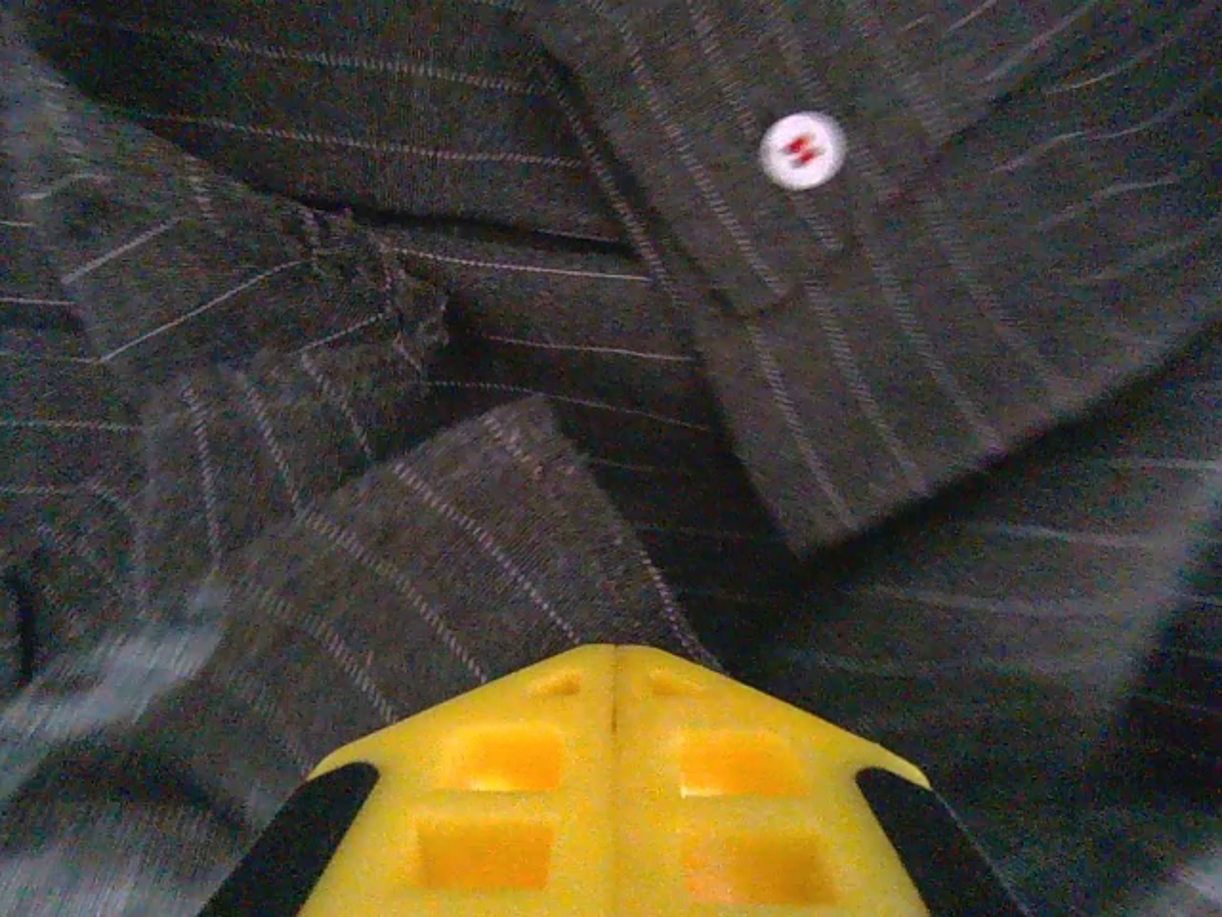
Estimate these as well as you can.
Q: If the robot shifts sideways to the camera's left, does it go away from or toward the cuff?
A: away from
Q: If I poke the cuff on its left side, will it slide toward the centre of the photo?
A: no
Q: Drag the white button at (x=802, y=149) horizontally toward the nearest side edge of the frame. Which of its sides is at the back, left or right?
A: left
